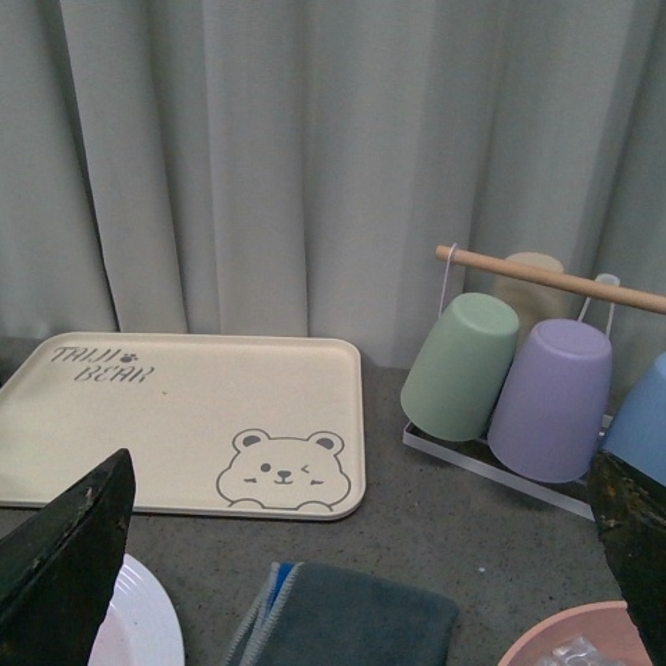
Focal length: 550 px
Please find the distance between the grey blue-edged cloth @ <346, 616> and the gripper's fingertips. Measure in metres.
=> 0.30 meters
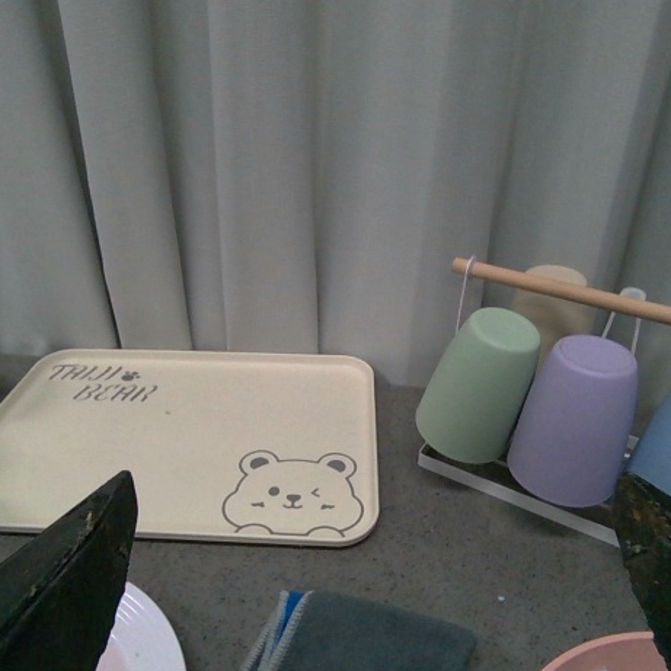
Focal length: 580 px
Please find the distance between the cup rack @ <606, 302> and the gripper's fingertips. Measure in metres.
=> 0.42 meters
